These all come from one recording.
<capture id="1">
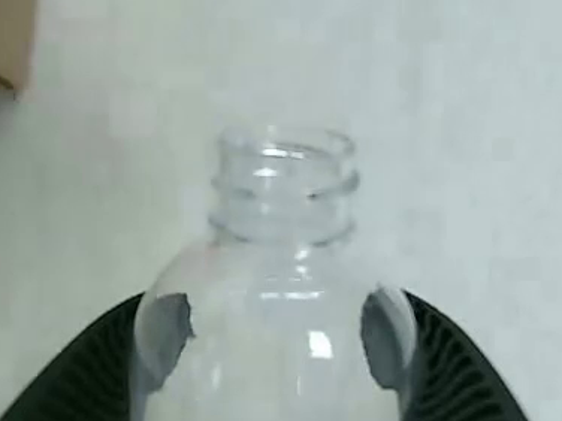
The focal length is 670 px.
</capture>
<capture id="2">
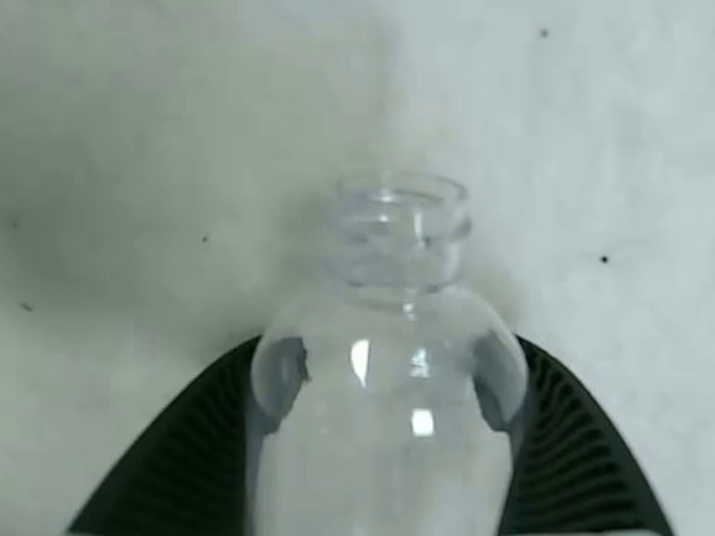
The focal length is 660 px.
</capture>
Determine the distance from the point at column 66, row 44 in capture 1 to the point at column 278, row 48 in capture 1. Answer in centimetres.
Somewhere around 6.1 centimeters.
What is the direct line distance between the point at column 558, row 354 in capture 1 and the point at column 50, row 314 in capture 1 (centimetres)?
I'd say 15.8 centimeters.
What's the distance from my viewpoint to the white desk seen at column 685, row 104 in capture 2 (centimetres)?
10.3 centimeters or so.
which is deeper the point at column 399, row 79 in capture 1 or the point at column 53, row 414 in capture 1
That would be the point at column 399, row 79 in capture 1.
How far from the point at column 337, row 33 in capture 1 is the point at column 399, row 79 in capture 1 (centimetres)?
Approximately 2.3 centimeters.
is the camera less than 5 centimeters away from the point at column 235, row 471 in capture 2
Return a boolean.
false
